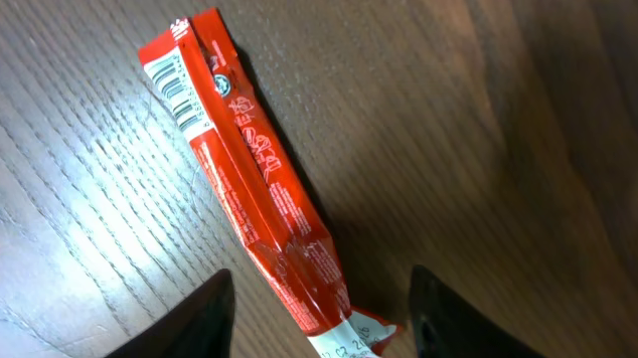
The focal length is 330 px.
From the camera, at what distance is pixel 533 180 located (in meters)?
0.130

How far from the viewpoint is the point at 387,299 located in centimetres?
13.9

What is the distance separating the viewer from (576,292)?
139 mm

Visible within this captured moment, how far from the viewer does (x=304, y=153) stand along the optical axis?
0.127 meters

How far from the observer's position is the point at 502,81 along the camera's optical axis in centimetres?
12.3

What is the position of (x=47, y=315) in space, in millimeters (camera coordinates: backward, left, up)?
(-140, 118, -59)

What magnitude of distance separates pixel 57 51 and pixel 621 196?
0.227 m

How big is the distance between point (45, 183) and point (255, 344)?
0.358 ft

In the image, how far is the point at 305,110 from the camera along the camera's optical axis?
0.124m

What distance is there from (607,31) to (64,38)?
201 millimetres

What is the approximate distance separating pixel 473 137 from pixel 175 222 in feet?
0.405

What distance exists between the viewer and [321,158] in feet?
0.419

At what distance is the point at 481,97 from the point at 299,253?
0.295ft

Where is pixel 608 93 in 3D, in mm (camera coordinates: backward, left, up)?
(-124, -110, 33)

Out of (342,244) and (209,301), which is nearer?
(209,301)

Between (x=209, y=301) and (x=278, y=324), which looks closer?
(x=209, y=301)

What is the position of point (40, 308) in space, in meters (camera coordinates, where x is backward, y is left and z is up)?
(-0.139, 0.120, -0.056)

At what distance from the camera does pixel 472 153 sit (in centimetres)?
12.8

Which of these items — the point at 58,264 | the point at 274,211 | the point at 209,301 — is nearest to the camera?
the point at 209,301

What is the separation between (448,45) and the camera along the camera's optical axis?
120mm

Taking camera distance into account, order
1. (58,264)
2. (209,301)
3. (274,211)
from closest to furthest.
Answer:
1. (209,301)
2. (274,211)
3. (58,264)

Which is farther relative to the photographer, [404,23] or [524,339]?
[524,339]
